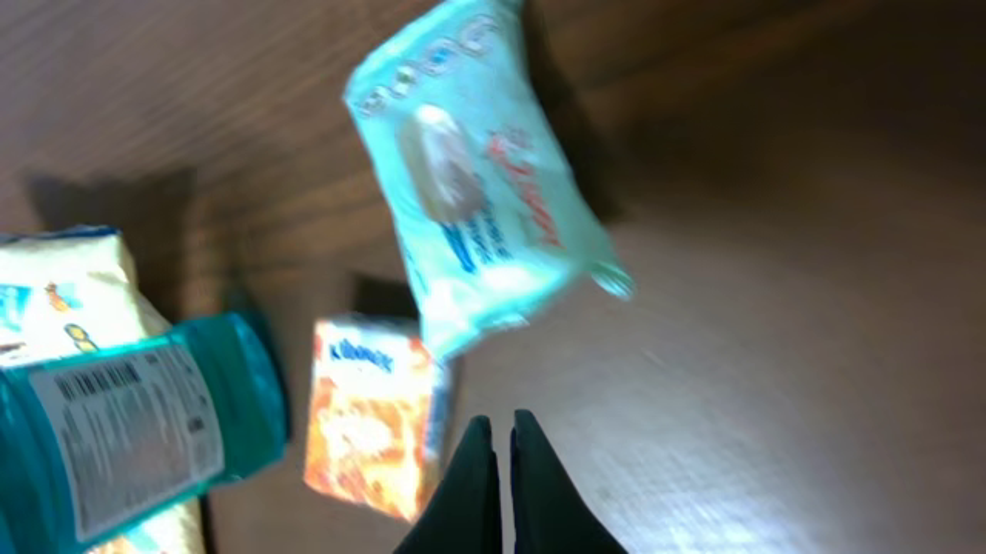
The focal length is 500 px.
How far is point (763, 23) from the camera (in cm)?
16.4
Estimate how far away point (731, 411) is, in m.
0.175
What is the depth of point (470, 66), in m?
0.171
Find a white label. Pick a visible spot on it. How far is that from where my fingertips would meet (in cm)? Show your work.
Where the fingertips would meet: at (487, 458), depth ≈ 9.5 cm
White label: at (128, 405), depth ≈ 17.8 cm
Forward = object depth - fingertip depth = 17.8 - 9.5 = 8.3 cm
Right of the fingertips ≈ -12.9 cm
Down from the fingertips ≈ 1.2 cm
Straight-line distance = sqrt(forward^2 + right^2 + down^2) = sqrt(8.3^2 + (-12.9)^2 + 1.2^2) = 15.4 cm
